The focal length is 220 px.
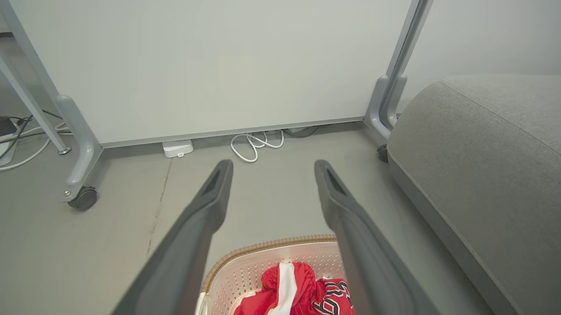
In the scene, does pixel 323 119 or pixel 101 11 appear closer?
pixel 101 11

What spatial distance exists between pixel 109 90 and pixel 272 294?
24.35 inches

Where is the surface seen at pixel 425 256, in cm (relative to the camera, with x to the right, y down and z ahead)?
(34.3, 24.7, 49.5)

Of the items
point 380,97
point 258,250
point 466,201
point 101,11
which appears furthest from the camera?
point 380,97

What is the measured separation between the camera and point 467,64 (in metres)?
0.763

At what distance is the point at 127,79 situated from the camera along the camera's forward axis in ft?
1.752

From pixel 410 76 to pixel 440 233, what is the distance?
54.1 cm

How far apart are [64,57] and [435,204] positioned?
2.974 ft

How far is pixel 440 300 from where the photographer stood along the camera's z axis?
0.424 metres

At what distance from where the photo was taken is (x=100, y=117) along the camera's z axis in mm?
579

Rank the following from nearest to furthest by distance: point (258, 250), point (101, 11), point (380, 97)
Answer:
1. point (258, 250)
2. point (101, 11)
3. point (380, 97)

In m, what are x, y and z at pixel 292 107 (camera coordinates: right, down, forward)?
(0.039, -0.149, 0.709)

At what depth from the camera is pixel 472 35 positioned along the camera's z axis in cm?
68.5

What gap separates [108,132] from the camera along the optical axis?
61.2 cm

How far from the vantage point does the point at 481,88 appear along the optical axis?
408 mm

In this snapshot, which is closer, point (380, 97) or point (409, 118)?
point (409, 118)

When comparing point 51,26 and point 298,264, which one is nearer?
point 298,264

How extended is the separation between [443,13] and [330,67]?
1.235 feet

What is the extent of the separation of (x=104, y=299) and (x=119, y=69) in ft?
1.689

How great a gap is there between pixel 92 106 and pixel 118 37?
211 millimetres

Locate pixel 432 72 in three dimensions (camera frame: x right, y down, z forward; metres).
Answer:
(0.548, -0.289, 0.755)

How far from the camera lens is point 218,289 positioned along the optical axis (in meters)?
0.326

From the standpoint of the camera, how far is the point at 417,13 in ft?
1.984
